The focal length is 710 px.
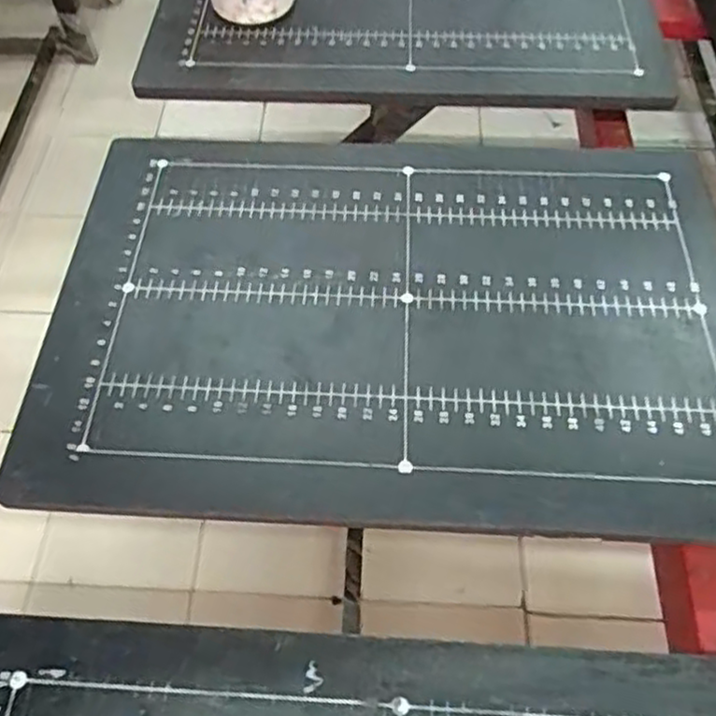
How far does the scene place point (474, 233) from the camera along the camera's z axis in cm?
68.0

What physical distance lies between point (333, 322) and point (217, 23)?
1.638 feet

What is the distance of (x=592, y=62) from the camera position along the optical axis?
32.30 inches

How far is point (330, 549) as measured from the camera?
51.81 inches

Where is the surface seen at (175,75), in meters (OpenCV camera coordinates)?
(-0.221, -0.341, 0.843)

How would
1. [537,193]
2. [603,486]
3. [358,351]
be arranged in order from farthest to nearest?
[537,193] → [358,351] → [603,486]

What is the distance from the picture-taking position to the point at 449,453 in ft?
1.81

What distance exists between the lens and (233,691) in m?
0.46

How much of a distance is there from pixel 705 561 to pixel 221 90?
69.5cm

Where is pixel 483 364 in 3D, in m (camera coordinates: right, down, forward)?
(0.103, 0.005, 0.589)

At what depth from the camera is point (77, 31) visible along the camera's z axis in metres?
2.42

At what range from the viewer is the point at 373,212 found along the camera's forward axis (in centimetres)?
69.3

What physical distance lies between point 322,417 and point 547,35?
56.4cm

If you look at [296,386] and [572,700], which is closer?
[572,700]

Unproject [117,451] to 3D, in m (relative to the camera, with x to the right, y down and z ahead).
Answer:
(-0.189, 0.073, 0.553)

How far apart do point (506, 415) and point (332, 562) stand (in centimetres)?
83.7

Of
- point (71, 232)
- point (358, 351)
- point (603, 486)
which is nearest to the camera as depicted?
point (603, 486)

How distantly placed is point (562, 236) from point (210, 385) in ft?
1.17

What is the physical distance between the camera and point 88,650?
0.48m

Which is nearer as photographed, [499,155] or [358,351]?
[358,351]

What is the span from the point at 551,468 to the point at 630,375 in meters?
0.11

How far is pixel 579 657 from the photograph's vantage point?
471 mm
